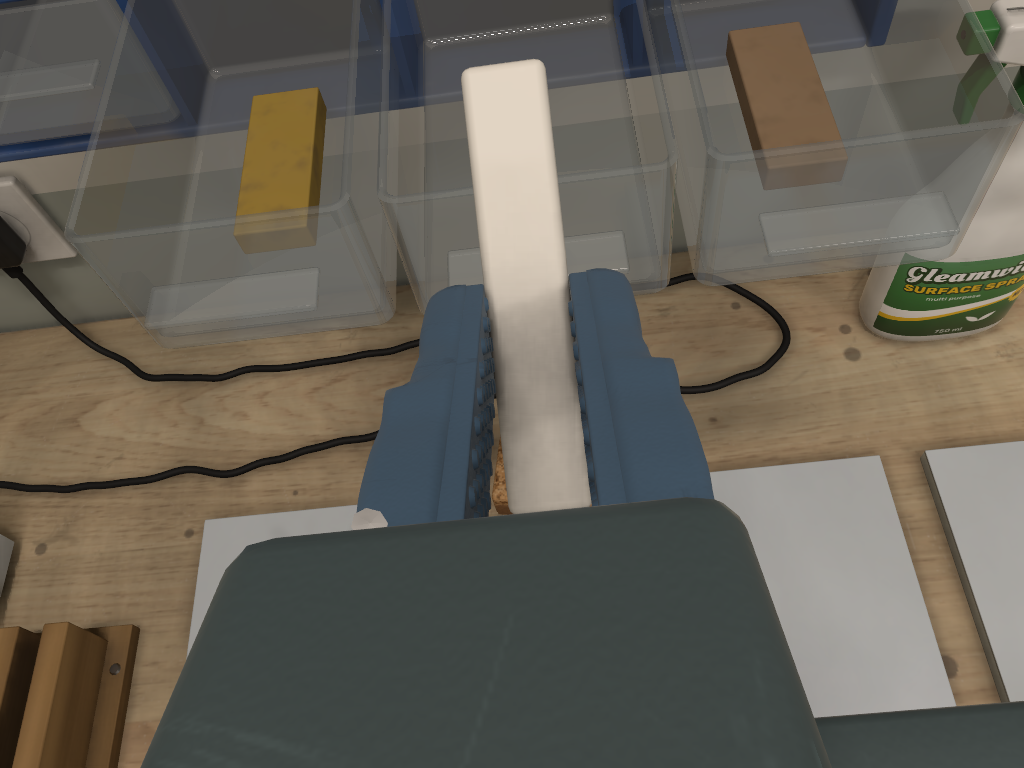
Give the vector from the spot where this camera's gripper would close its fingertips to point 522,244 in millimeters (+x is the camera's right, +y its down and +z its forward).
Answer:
(-2, -13, -9)

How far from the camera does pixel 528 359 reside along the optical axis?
160mm

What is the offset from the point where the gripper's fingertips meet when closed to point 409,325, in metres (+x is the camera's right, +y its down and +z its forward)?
(-0.089, -0.035, 0.542)

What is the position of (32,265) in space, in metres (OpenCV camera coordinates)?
(-0.386, -0.095, 0.689)

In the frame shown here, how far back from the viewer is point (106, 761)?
549 millimetres

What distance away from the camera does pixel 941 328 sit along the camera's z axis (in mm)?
626

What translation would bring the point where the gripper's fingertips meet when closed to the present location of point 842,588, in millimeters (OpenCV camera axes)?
(208, 144, 381)

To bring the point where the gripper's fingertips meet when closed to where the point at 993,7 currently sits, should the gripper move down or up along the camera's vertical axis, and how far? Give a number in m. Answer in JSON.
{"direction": "up", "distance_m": 0.179}

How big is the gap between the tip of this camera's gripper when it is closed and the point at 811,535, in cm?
46.0

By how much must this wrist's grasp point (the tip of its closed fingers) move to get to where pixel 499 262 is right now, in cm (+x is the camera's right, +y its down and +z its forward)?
(-0.6, -0.9, -0.8)

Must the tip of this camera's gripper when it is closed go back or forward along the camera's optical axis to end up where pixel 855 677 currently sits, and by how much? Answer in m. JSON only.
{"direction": "forward", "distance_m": 0.353}

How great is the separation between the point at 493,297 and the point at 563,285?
0.01m

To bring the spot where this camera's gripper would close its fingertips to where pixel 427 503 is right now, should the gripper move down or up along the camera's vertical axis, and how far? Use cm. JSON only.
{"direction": "down", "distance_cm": 2.8}

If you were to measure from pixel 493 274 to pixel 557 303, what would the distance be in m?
0.01

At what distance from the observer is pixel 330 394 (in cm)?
68.4

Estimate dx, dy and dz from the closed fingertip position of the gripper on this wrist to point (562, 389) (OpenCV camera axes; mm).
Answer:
(6, 14, -8)

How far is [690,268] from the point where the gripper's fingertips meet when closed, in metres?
0.56

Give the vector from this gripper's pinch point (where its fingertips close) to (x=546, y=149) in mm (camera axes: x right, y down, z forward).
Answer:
(3, -30, -9)

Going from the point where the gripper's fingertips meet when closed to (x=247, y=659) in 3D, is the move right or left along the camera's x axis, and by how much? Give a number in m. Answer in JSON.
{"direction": "left", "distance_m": 0.017}

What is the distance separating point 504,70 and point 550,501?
0.264 feet
